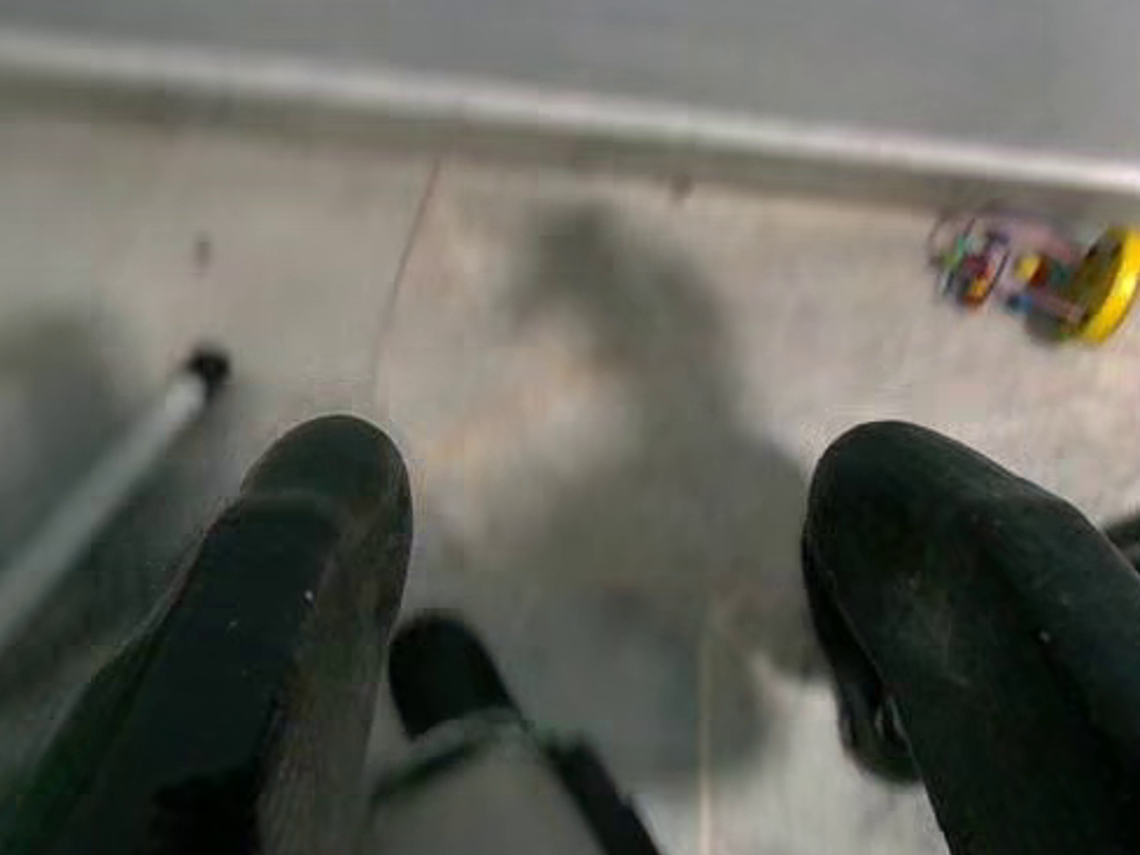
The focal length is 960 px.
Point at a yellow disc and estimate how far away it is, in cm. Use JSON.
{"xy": [1106, 280], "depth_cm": 66.2}
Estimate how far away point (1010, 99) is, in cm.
57.6
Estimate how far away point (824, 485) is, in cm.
10.3
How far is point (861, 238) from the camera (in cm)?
72.7
